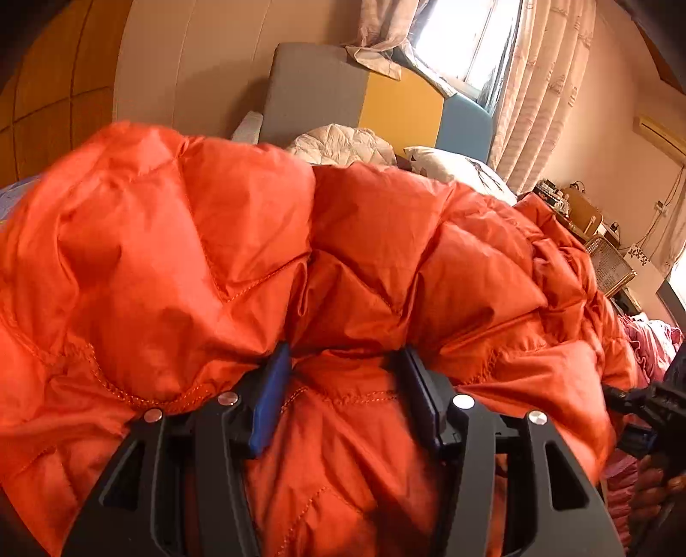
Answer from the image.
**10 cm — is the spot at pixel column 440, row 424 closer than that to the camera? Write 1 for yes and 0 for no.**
1

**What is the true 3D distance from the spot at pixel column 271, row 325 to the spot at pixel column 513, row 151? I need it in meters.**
1.757

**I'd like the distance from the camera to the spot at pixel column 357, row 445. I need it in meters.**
0.070

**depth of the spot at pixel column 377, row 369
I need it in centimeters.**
9.9

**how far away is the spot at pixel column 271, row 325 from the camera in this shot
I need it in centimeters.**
9.7

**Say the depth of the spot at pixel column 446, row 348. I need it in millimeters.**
102

